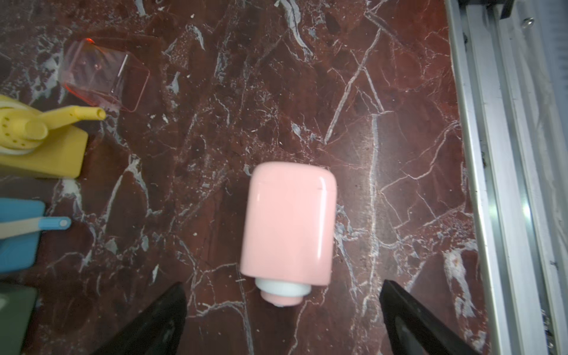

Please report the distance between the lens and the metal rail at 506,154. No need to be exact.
197 mm.
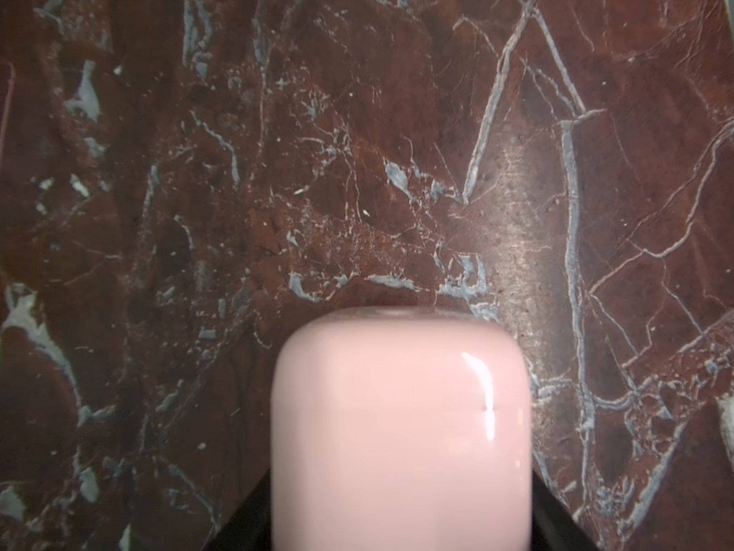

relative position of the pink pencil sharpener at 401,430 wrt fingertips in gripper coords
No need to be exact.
0 mm right, 37 mm up, 23 mm back.
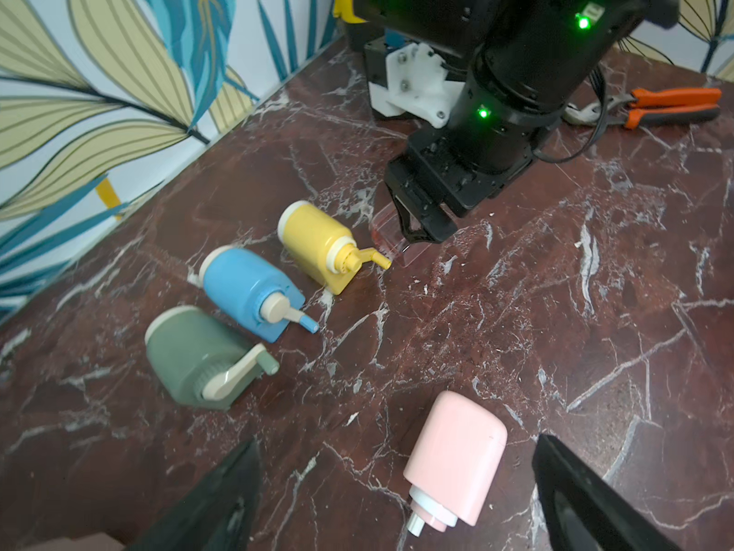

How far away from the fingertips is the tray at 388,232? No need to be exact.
300 mm.
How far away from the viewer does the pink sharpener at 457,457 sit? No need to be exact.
207 mm.
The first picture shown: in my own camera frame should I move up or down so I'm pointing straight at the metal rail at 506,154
Up.
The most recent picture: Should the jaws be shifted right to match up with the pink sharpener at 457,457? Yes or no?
Yes.
